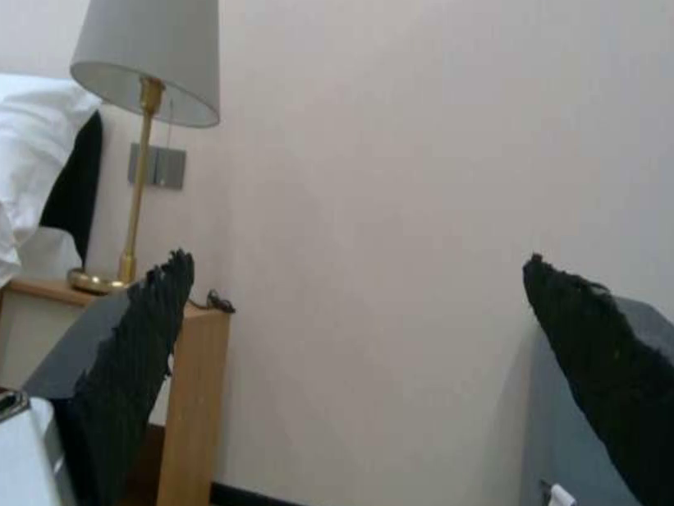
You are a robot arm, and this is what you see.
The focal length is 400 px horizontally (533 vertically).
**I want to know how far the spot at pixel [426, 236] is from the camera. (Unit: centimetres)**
about 109.0 cm

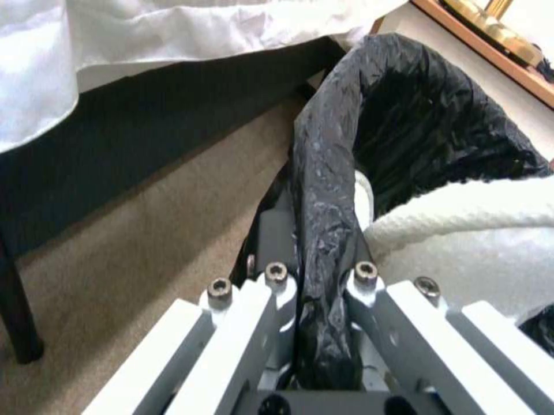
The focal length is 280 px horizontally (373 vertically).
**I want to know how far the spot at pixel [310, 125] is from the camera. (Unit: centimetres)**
about 12.8 cm

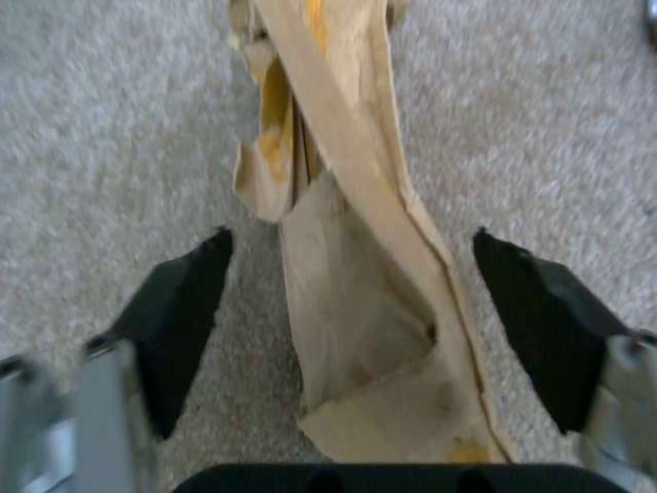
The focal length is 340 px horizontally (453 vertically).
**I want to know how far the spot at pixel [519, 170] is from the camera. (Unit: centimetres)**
about 16.3 cm

